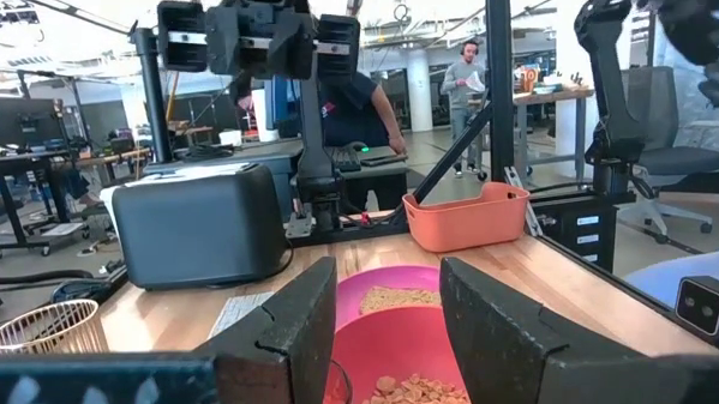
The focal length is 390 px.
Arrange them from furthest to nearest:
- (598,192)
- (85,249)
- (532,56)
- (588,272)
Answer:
(532,56), (85,249), (598,192), (588,272)

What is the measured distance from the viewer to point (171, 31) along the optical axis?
36.0 cm

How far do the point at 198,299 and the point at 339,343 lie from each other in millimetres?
343

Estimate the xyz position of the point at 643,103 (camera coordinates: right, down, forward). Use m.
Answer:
(2.240, -0.775, 3.074)

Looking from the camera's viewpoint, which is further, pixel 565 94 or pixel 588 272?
pixel 565 94

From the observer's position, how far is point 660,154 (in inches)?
115.39

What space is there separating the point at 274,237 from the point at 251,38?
350 mm

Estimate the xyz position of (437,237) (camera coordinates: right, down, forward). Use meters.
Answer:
(0.131, 0.061, 0.660)

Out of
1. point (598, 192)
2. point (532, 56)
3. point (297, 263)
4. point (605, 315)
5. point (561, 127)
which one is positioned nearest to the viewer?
point (605, 315)

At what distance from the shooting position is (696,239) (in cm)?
272.9

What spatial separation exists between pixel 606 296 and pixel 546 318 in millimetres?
497

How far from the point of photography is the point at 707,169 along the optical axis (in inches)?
108.48

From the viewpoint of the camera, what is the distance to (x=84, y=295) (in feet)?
1.950

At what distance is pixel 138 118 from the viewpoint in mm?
4873

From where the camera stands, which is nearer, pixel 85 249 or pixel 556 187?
pixel 556 187

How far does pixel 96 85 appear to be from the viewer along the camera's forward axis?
4.745 metres

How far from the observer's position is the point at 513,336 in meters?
0.067

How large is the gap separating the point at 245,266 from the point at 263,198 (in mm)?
111

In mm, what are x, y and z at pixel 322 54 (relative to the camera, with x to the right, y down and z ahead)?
(-37, -148, 389)

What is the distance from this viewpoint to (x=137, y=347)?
0.470 meters

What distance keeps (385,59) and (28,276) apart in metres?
4.377

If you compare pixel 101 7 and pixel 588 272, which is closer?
pixel 588 272

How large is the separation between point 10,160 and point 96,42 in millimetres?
1857
